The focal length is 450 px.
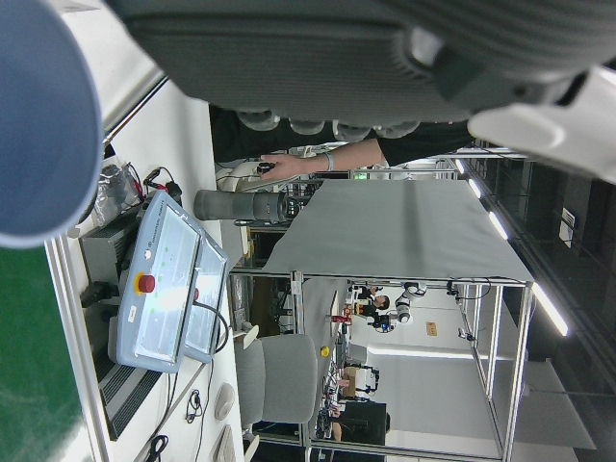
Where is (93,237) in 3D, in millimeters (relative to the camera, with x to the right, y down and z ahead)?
(-347, 13, 716)

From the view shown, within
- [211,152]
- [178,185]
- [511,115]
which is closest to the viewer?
[511,115]

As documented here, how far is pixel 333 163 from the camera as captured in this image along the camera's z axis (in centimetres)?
136.4

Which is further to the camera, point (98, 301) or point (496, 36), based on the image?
point (98, 301)

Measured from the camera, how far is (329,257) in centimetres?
218.5

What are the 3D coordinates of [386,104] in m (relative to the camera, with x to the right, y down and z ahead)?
(0.017, -0.027, 0.097)

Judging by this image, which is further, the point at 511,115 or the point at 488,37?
the point at 511,115

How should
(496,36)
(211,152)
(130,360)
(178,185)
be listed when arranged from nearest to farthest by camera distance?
(496,36) → (130,360) → (178,185) → (211,152)

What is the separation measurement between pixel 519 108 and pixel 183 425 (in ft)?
3.779

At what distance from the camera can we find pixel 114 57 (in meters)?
0.777

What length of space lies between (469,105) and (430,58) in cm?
1.2

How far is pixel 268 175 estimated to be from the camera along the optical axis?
134.3cm

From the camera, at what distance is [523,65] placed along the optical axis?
0.071 meters

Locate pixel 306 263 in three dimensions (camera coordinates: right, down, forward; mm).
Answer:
(-14, 163, 2118)

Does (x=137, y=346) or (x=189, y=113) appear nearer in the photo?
(x=137, y=346)

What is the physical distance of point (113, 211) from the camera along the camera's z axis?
779 millimetres

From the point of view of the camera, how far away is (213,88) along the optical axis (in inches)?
3.88

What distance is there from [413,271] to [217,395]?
41.30 inches

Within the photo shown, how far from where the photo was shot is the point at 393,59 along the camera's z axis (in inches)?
3.16

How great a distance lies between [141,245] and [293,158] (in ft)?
2.246

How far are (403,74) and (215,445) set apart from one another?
54.20 inches

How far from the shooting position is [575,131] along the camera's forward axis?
3.59 inches
